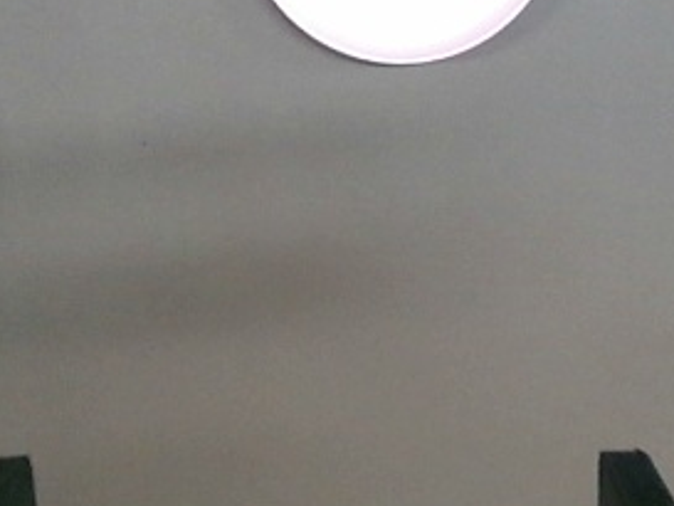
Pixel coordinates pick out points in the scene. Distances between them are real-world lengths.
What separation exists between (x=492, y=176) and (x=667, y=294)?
0.470ft

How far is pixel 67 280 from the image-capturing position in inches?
25.99

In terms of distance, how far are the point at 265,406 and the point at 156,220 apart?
147 mm

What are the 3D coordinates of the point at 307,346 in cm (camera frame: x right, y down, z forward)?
(-1.9, 6.1, 66.3)

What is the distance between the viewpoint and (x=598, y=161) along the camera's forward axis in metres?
0.615

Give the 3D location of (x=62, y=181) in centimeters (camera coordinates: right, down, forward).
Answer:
(-18.1, -4.9, 64.1)

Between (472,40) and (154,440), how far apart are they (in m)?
0.350

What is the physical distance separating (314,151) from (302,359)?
0.143 metres

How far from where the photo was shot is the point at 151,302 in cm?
66.0

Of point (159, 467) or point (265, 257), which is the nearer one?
point (265, 257)

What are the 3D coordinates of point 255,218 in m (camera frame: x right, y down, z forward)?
(-0.053, -0.024, 0.640)

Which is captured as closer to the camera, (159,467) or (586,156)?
(586,156)

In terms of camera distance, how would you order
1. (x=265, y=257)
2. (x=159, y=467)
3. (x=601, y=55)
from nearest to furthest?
(x=601, y=55), (x=265, y=257), (x=159, y=467)

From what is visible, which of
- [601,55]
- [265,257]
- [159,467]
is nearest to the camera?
[601,55]

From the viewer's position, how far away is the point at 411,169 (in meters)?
0.624

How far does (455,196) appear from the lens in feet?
2.057

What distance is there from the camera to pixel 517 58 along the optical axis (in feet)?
1.965

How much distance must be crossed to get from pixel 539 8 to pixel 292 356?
284mm

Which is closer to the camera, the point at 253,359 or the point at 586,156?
the point at 586,156

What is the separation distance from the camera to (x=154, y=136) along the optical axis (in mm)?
629

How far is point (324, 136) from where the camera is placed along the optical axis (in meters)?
0.621

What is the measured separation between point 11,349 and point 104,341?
65 millimetres

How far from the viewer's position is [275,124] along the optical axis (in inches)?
24.45
